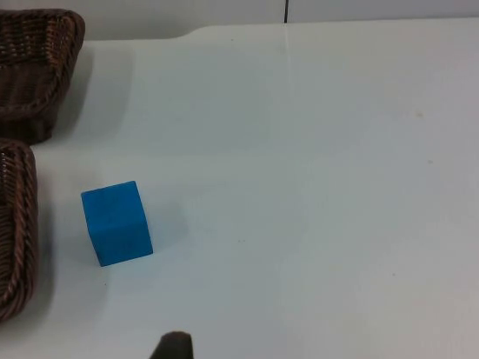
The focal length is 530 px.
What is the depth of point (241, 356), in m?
0.413
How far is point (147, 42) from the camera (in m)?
0.708
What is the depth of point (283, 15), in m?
0.717
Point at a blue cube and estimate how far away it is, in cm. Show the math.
Position in the image: (117, 222)
Endpoints: (107, 187), (126, 260)
Apparent size = sqrt((126 - 107)^2 + (260 - 187)^2) = 75 px
Physical size ≈ 6.7 cm
Depth = focal length * physical size / apparent size = 530 * 6.7 / 75 = 47.3 cm
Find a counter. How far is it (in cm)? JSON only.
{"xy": [330, 218], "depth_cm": 50.1}
